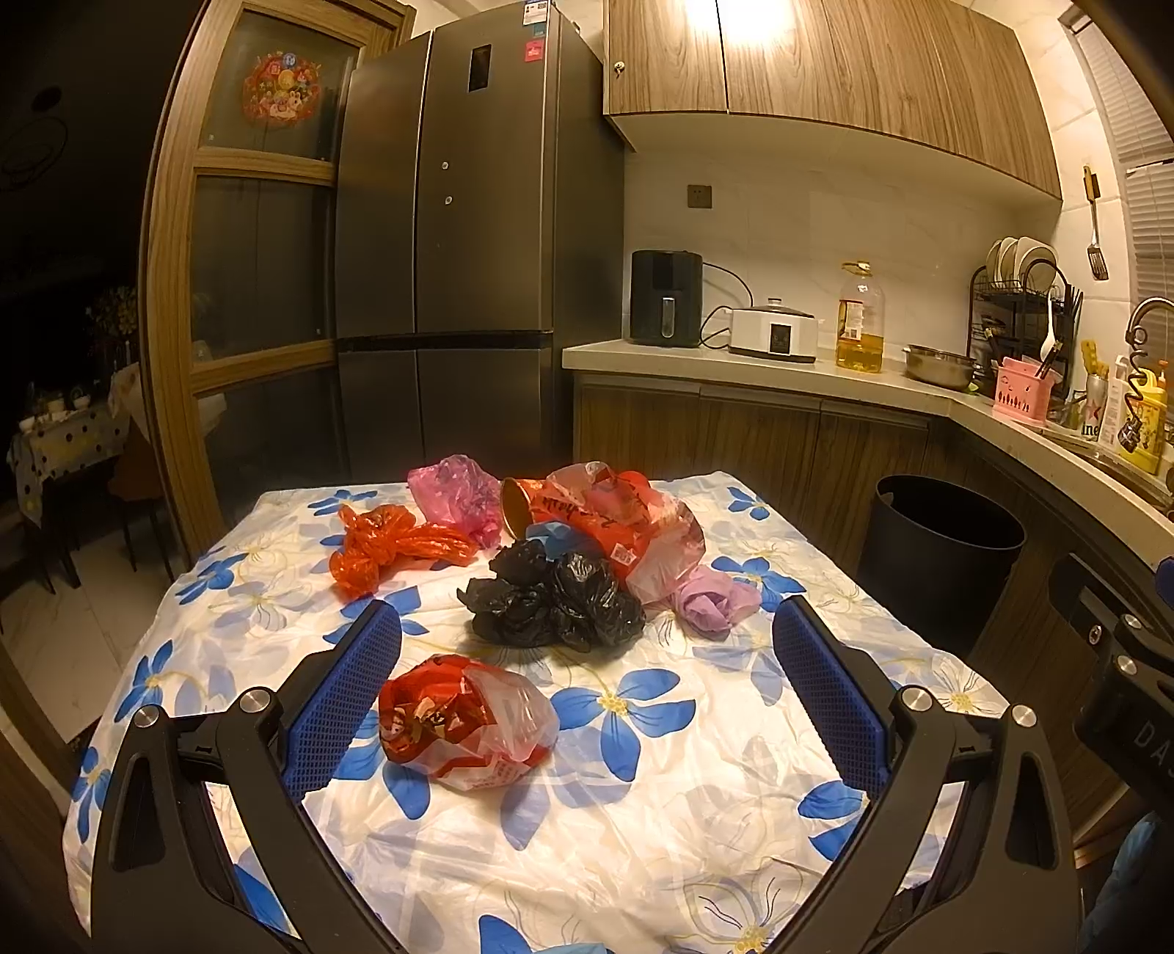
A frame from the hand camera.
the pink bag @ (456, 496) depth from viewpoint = 0.46 m
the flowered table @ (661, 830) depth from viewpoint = 0.19 m
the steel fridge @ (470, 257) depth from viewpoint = 0.96 m
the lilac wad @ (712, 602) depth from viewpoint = 0.35 m
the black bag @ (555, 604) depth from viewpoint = 0.32 m
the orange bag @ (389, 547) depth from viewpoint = 0.40 m
